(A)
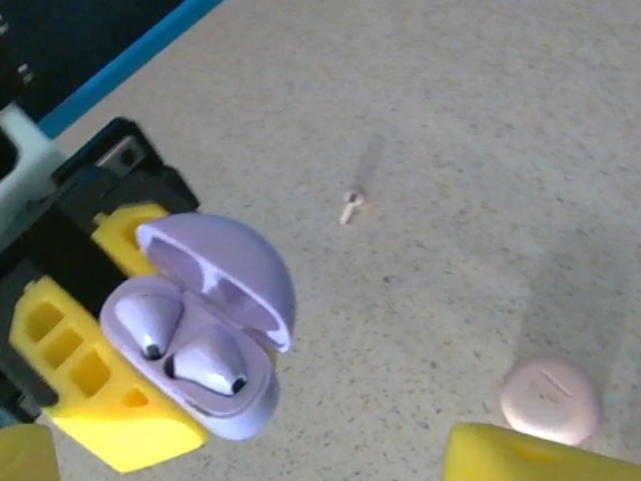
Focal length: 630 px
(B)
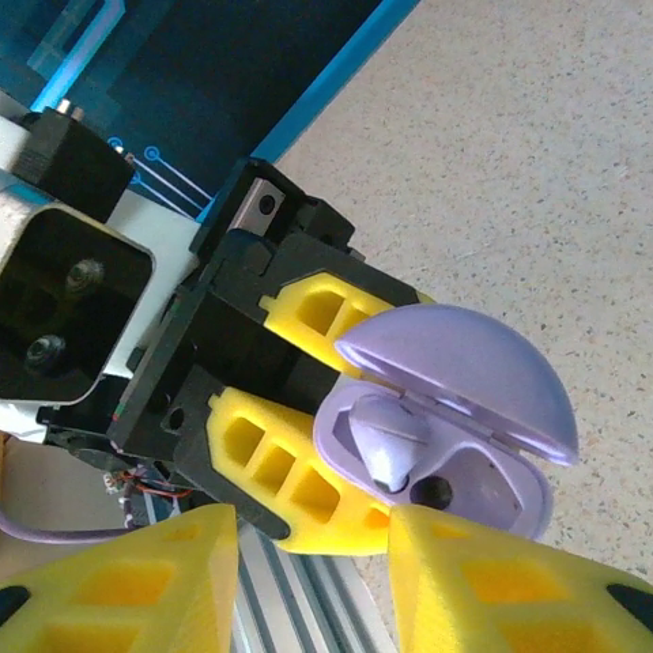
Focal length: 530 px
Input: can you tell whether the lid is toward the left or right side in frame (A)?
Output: Left
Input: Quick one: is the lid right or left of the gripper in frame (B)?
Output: Right
